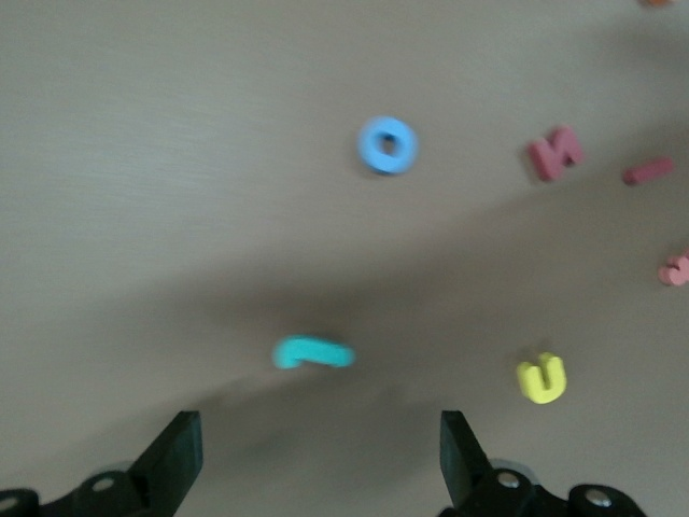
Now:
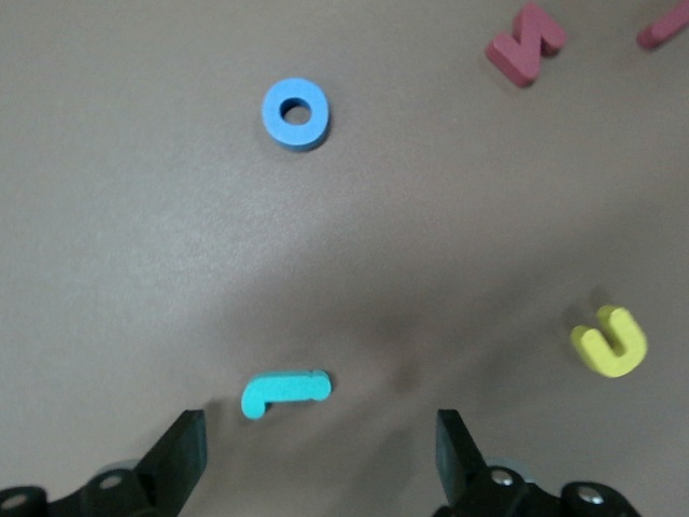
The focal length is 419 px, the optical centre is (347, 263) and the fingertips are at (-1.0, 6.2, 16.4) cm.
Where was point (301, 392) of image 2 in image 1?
[328, 357]
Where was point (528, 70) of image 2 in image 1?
[551, 170]
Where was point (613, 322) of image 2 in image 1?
[549, 365]
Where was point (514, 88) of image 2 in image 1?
[536, 179]
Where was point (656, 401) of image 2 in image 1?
[557, 426]
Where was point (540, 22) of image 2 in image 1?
[570, 141]
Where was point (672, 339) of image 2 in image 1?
[580, 387]
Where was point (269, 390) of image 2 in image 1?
[303, 350]
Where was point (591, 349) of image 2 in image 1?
[531, 380]
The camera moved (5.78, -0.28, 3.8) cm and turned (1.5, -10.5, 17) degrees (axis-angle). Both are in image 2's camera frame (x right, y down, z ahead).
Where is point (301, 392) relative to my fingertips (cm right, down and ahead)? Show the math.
Match in image 1: (328, 357)
Lens distortion: small
Without the rotation = (328, 357) rotated by (-1.5, 10.5, -17) degrees = (435, 360)
Disparity in x = 435 - 301 = 134 px
Pixels from centre = 435 - 347 = 88 px
Depth = (focal length · move right - pixels from centre · move ahead) / disparity = (419 · 5.78 - 88 · 3.8) / 134 = (2421.82 - 334.4) / 134 = 2087.42 / 134 = 15.6 cm
Right of the camera = (x - centre x) · depth / focal length = (301 - 347) · 15.6 / 419 = -1.7 cm
Down from the camera = (y - centre y) · depth / focal length = (392 - 263) · 15.6 / 419 = 4.8 cm
From the fingertips = (right, down, depth) - fingertips = (-1.7, 4.8, 15.6) - (-1.0, 6.2, 16.4) = (-0.7, -1.4, -0.8) cm
Would closing now pinch that exact spot? maybe
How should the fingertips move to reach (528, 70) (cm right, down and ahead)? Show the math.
Match in image 1: (551, 170)
Lens distortion: small
Without the rotation = (551, 170) rotated by (-1.5, 10.5, -17) degrees = (613, 99)
Disparity in x = 613 - 528 = 85 px
Pixels from centre = 613 - 347 = 266 px
Depth = (focal length · move right - pixels from centre · move ahead) / disparity = (419 · 5.78 - 266 · 3.8) / 85 = (2421.82 - 1010.8) / 85 = 1411.02 / 85 = 16.6 cm
Right of the camera = (x - centre x) · depth / focal length = (528 - 347) · 16.6 / 419 = 7.2 cm
Down from the camera = (y - centre y) · depth / focal length = (70 - 263) · 16.6 / 419 = -7.6 cm
From the fingertips = (right, down, depth) - fingertips = (7.2, -7.6, 16.6) - (-1.0, 6.2, 16.4) = (8.2, -13.8, 0.2) cm
Would closing now pinch that exact spot? no
